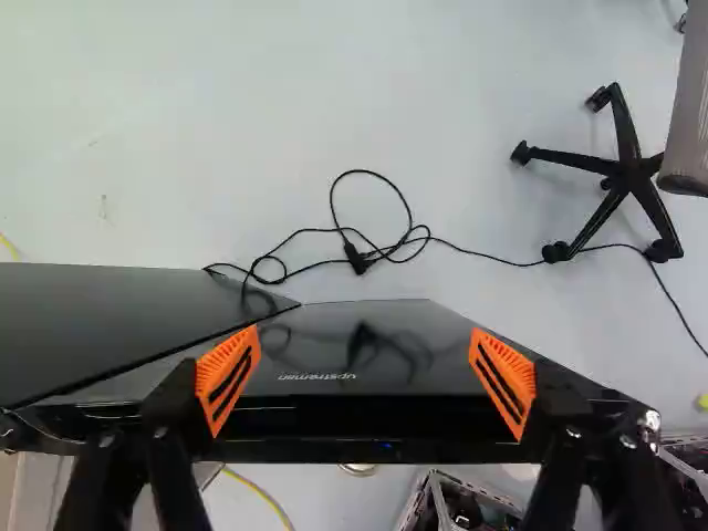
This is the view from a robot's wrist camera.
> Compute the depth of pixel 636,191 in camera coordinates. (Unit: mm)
I'd say 790 mm.
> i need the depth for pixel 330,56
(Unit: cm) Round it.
The camera is 100 cm from pixel 330,56.
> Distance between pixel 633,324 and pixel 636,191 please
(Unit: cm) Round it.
They're about 47 cm apart.
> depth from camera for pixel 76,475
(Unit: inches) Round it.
3 in, roughly.
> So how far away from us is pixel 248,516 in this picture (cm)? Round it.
Looks like 98 cm.
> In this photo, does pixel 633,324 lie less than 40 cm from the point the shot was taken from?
No.
